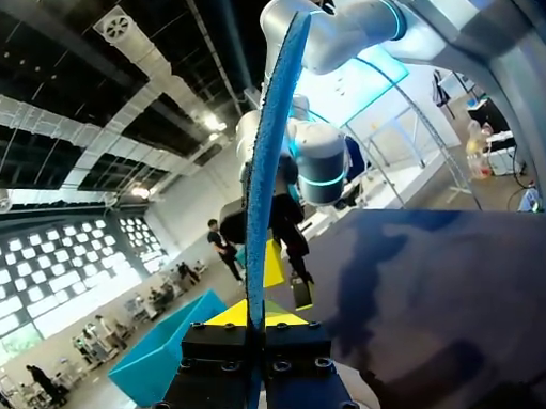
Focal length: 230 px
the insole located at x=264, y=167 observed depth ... 7 cm.
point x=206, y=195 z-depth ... 838 cm.
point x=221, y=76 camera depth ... 617 cm.
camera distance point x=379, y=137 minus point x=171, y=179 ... -468 cm.
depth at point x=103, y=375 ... 328 cm.
